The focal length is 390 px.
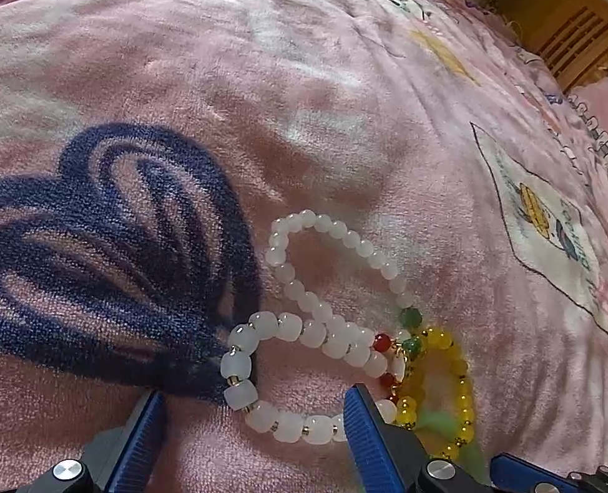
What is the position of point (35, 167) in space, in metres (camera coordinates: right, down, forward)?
(-0.098, -0.034, 0.116)

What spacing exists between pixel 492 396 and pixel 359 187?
4.77 inches

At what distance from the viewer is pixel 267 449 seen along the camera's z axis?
10.8 centimetres

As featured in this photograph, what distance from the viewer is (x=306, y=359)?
136mm

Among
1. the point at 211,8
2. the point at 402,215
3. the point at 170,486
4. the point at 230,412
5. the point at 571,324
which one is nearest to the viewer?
the point at 170,486

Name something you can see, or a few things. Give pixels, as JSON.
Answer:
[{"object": "white bead bracelet", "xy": [286, 428]}]

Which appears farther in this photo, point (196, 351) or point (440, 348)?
point (440, 348)

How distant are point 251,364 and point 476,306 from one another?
12.1cm

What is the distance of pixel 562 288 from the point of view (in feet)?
0.79

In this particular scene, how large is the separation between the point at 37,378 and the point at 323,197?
0.445 ft

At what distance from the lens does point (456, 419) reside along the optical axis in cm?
14.4

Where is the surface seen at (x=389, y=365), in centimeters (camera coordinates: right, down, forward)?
(3.6, 4.8, 14.9)

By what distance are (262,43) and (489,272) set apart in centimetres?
20.7

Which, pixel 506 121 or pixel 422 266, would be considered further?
pixel 506 121

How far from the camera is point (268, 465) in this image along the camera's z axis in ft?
0.34

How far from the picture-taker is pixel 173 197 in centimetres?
13.6

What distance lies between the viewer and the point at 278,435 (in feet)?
0.37

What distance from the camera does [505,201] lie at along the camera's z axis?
264mm
